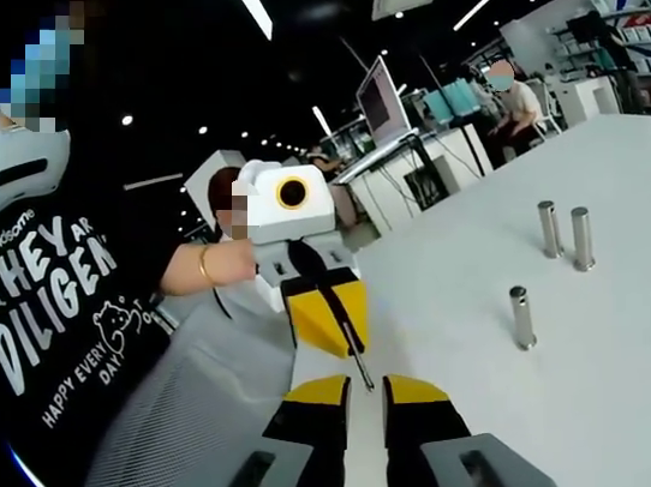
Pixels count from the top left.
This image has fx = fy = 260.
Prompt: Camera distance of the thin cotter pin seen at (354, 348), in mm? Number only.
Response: 119

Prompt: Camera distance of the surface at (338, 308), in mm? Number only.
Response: 144

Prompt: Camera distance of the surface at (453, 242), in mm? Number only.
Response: 373

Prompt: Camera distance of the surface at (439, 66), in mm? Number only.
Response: 1414

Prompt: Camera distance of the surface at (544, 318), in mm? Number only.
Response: 157

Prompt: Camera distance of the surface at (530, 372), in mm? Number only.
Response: 129

